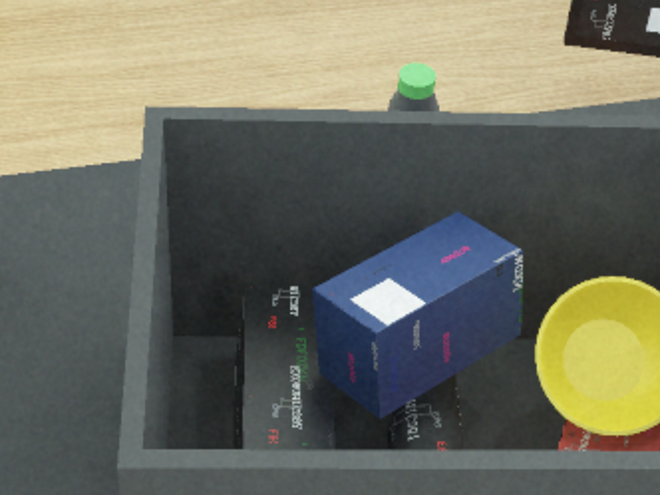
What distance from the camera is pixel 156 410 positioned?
957 mm

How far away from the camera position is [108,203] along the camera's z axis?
1282 millimetres

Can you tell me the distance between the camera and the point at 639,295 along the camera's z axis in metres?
1.044

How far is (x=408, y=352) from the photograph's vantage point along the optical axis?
0.990 m

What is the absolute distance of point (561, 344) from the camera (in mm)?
1056

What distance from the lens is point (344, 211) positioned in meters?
1.090

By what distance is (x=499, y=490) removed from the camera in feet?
2.777

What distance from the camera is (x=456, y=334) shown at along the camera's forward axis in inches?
39.95

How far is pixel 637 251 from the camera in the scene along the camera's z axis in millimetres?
1127
